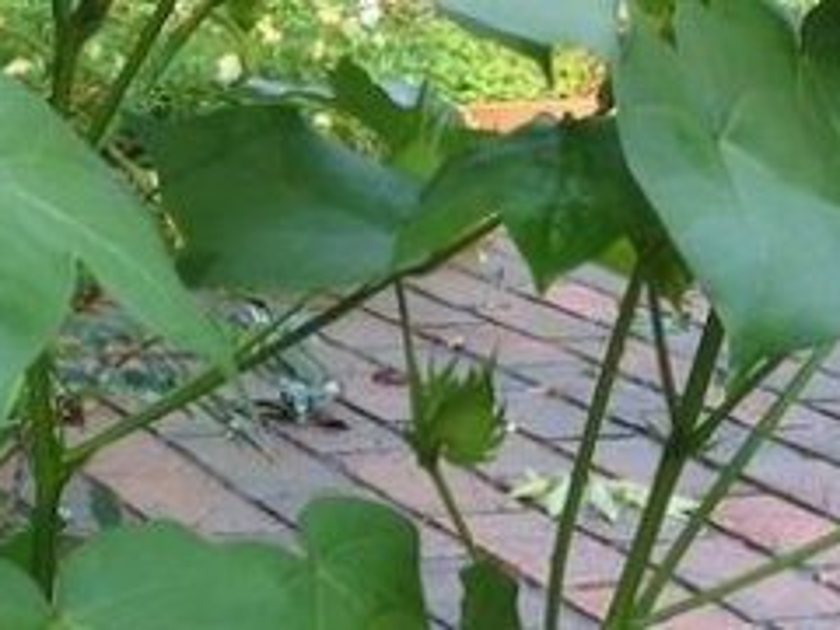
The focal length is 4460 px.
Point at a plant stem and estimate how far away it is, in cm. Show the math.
Location: (250, 358)
Opposite edges: (71, 460), (495, 222)
Span in pixels = sqrt((495 - 71)**2 + (460 - 222)**2) = 486 px
Real span ~ 18.3 cm
Distance from the camera = focal length * real span / span in pixels = 4460 * 18.3 / 486 = 167.9 cm
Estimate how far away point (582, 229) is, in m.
1.564
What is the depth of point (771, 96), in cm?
151.2
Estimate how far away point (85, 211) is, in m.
1.418
